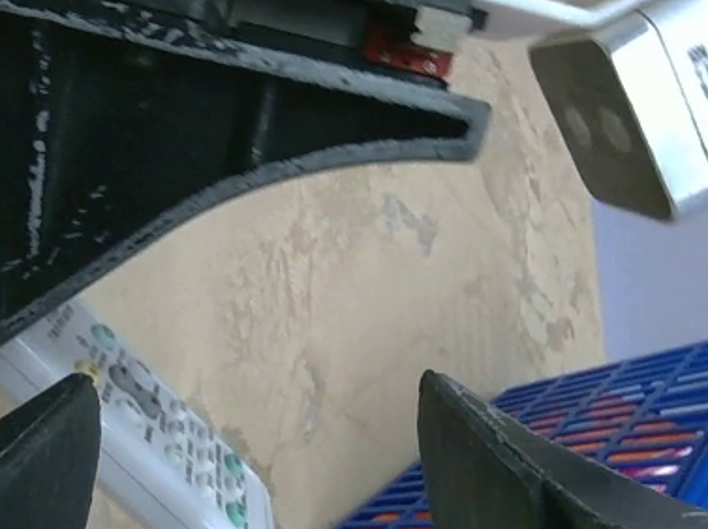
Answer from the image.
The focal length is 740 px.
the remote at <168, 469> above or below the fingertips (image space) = below
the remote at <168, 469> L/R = left
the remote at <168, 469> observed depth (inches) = 7
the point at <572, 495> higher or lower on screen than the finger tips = lower
